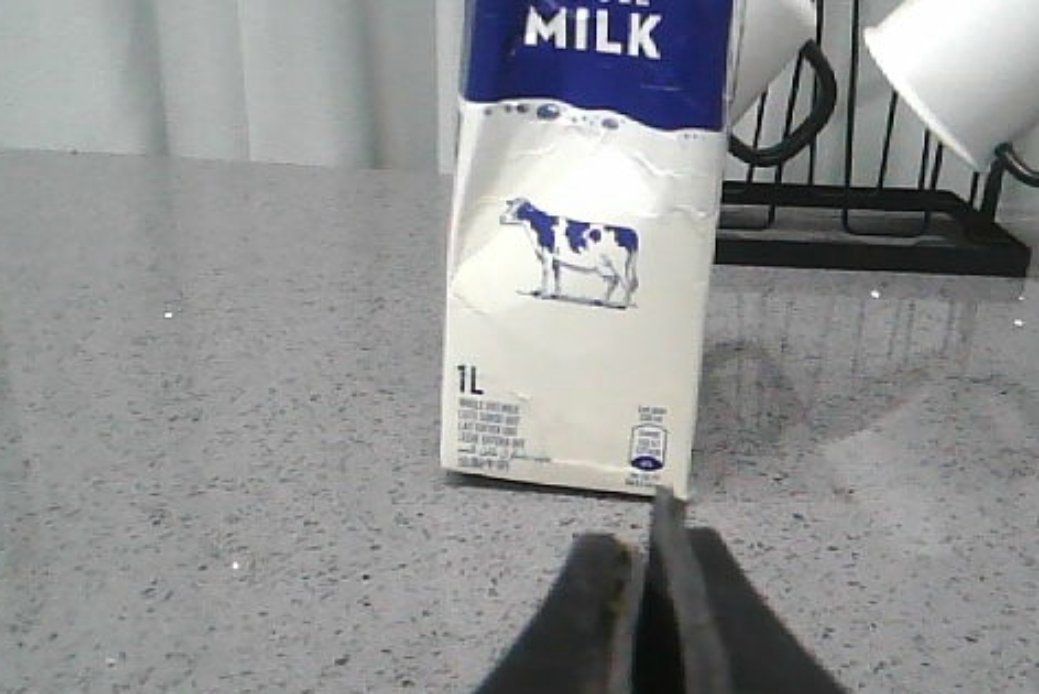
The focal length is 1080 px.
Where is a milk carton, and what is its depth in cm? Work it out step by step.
Pixel: (591, 139)
Opposite edges: (458, 168), (717, 187)
Apparent size = √((717 − 458)² + (187 − 168)²) = 260 px
Physical size ≈ 6.9 cm
Depth = focal length × physical size / apparent size = 1080 × 6.9 / 260 = 28.7 cm
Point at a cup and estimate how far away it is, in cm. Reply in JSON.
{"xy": [1002, 36], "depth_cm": 48.8}
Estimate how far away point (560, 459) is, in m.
0.316
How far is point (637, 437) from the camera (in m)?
0.311
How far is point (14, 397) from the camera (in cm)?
36.4
